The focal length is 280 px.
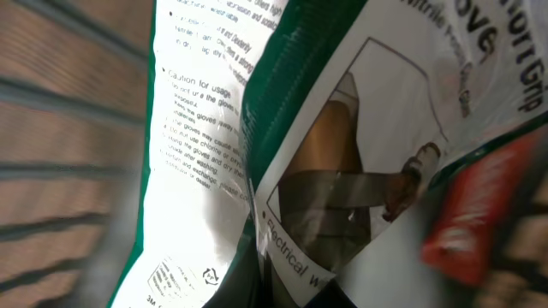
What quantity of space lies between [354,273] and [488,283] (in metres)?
0.072

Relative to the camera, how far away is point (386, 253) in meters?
0.171

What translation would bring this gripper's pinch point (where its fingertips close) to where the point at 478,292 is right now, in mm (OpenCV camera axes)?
(117, 45, 62)

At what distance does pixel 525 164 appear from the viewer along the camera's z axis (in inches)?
6.02

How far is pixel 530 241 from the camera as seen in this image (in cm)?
14.6

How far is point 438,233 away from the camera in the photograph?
6.47 inches

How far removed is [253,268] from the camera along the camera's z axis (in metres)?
0.071

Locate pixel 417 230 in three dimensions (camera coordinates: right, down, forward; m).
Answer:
(0.087, 0.047, 0.169)

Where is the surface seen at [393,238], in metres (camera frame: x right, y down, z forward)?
(0.073, 0.052, 0.172)

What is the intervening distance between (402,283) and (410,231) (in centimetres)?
3.2

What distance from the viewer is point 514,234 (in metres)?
0.154

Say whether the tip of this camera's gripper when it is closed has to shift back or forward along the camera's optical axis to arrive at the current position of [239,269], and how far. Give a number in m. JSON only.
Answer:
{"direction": "back", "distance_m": 0.026}

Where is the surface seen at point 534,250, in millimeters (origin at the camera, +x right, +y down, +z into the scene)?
(138, 51, 146)

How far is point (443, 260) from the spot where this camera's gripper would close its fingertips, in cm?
12.4

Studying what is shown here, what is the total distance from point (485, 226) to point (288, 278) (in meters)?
0.147

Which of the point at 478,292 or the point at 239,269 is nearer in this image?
the point at 239,269

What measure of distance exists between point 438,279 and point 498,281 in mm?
29

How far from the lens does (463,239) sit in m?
0.159

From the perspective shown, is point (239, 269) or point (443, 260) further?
point (443, 260)

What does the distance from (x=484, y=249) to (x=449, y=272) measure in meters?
0.023

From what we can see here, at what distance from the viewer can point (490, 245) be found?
0.155m

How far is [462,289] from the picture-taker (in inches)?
6.39
